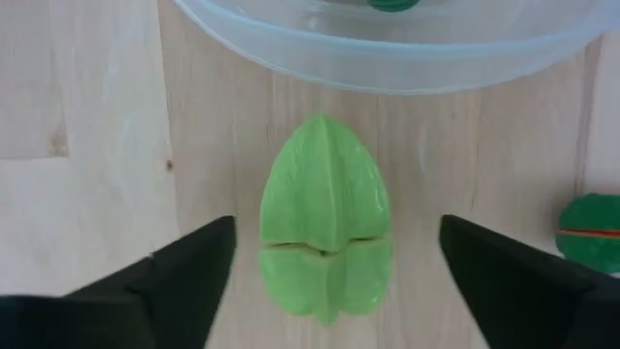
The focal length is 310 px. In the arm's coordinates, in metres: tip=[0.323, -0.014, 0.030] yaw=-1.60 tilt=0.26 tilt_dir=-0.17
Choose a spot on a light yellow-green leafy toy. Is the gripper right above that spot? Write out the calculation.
Light yellow-green leafy toy: pixel (325, 219)
Where the gripper would land: (341, 232)
Offset right in the picture ≈ -0.005 m
Offset up in the picture ≈ 0.005 m
Picture right, in the arm's axes = (cos(yaw), sin(yaw)) = (cos(-1.60), sin(-1.60)) = (-0.029, -1.000)
Picture up, in the arm's axes = (-sin(yaw), cos(yaw)) = (1.000, -0.029)
Move = offset right * picture right + offset up * picture up = -0.005 * (-0.029, -1.000) + 0.005 * (1.000, -0.029) = (0.005, 0.005) m
Goal = tip + move = (0.323, -0.014) + (0.005, 0.005) = (0.328, -0.009) m
Distance to move = sqrt(0.005^2 + 0.005^2) = 0.007 m
Lined up (within 0.02 m)? 0.007 < 0.02, so yes
